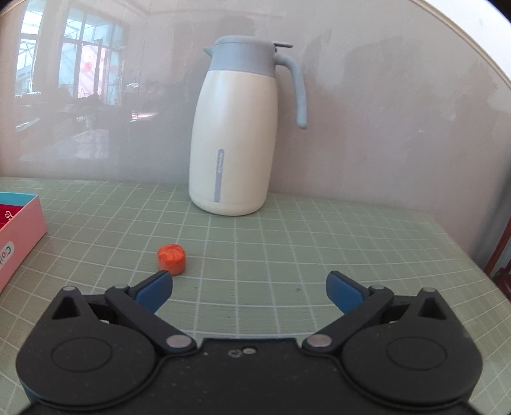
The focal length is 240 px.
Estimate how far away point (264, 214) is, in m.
0.38
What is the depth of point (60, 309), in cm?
6.2
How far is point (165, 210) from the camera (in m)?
0.35
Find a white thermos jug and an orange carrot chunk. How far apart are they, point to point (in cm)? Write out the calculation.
White thermos jug: at (236, 134), depth ≈ 30.4 cm
Orange carrot chunk: at (171, 254), depth ≈ 23.3 cm
Gap in the image plane ≈ 16.1 cm
Depth gap = 30.4 − 23.3 = 7.1 cm
Total distance = √(gap in the image plane² + depth gap²) = √(16.1² + 7.1²) = 17.6 cm
